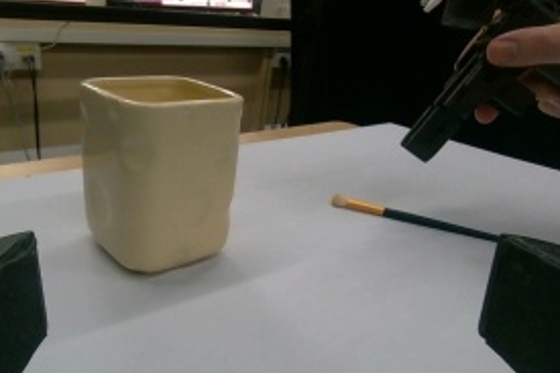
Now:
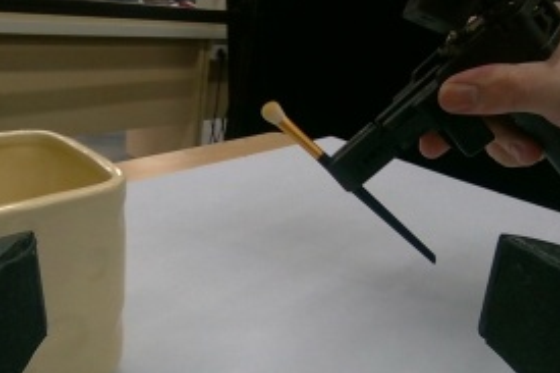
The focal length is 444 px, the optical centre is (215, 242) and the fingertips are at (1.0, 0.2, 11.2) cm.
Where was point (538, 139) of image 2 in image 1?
out of view
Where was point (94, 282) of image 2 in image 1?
[218, 169]
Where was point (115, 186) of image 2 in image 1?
[237, 101]
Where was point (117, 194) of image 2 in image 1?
[238, 108]
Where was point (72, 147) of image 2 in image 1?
[201, 85]
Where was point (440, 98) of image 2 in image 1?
[488, 55]
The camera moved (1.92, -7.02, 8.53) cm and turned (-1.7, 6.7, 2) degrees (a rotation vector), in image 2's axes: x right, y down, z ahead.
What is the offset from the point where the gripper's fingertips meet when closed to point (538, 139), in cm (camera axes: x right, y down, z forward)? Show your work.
In image 1: out of view, so can't triangulate
Estimated depth ≈ 25.9 cm
Right of the camera ≈ 19.1 cm
Down from the camera ≈ -6.1 cm
Offset = (right, down, depth) - fingertips = (19.1, -6.1, 25.9) - (1.0, 0.2, 11.2) = (18.1, -6.3, 14.7) cm
Between the fingers? no
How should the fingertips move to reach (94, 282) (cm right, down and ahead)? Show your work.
In image 1: (218, 169)
Lens distortion: small
With the camera's turn undone = (218, 169) rotated by (1.7, -6.7, -2) degrees = (163, 156)
Parallax in y = 156 - 282 = -126 px
Pixels from centre = 156 - 242 = -86 px
Depth = (focal length * move down - pixels from centre * move ahead) / parallax = (444 * (-7.02) - (-86) * 8.53) / (-126) = (-3116.88 - (-733.58)) / (-126) = -2383.3 / (-126) = 18.9 cm
Right of the camera = (x - centre x) * depth / focal length = (94 - 215) * 18.9 / 444 = -5.2 cm
Down from the camera = (y - centre y) * depth / focal length = (282 - 242) * 18.9 / 444 = 1.7 cm
Offset = (right, down, depth) - fingertips = (-5.2, 1.7, 18.9) - (1.0, 0.2, 11.2) = (-6.2, 1.5, 7.7) cm
Between the fingers? no
